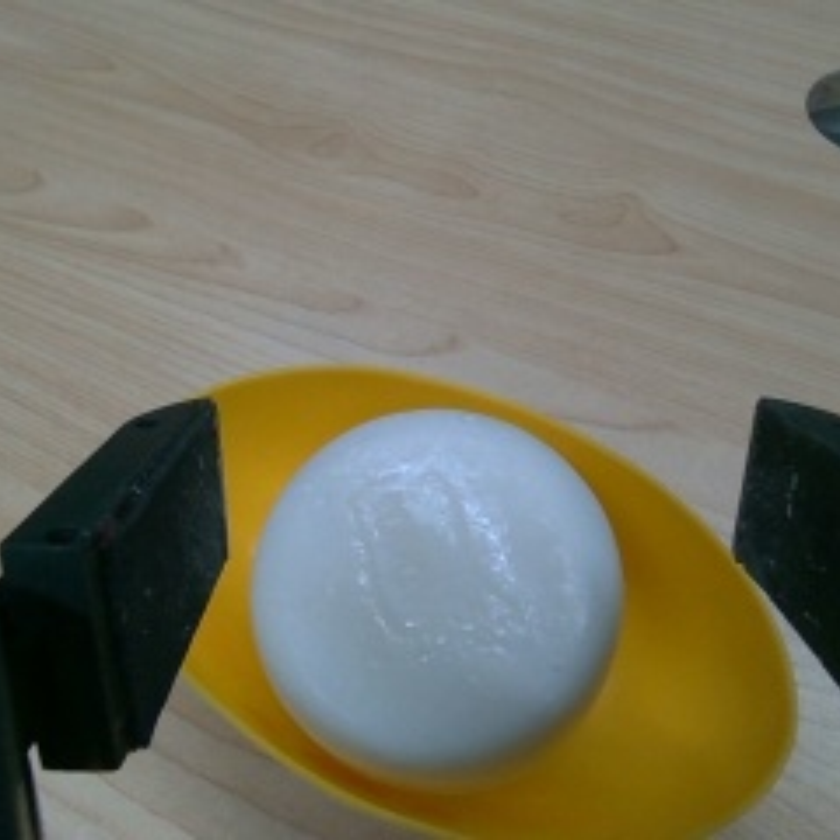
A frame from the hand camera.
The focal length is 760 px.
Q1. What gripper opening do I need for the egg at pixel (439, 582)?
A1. about 61 millimeters

